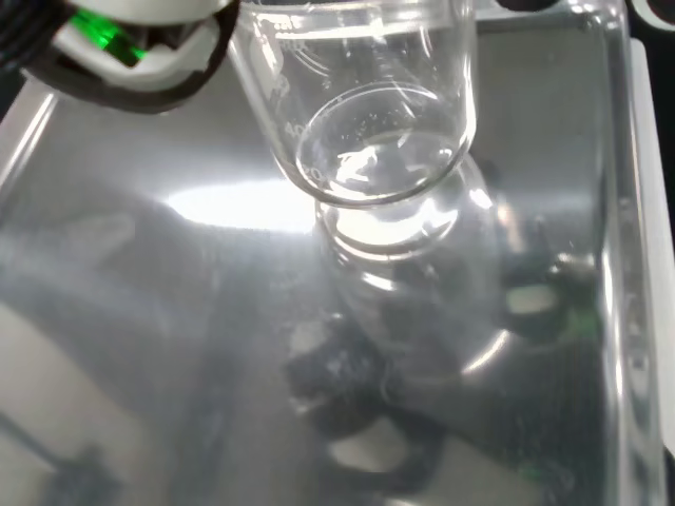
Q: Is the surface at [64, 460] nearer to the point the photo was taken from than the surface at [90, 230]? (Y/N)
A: Y.
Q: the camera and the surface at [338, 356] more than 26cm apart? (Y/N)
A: N.
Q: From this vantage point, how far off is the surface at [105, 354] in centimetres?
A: 16.0cm.
